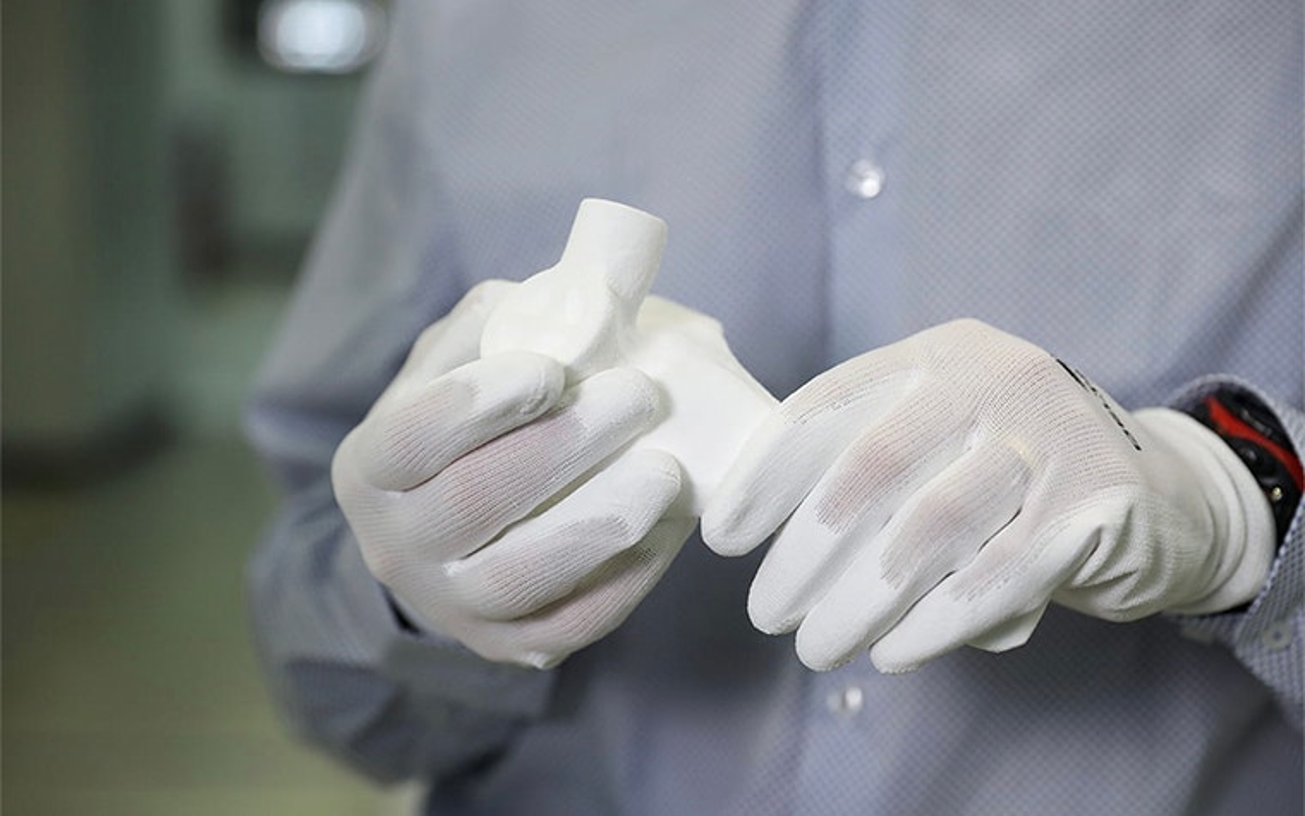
i wonder if the white knit glove at (981, 502) is wider than 7 centimeters
Answer yes or no. Yes.
From this vantage point, how far off is the white knit glove at (981, 502)? Measure in centimeters. Digits only. 67.0
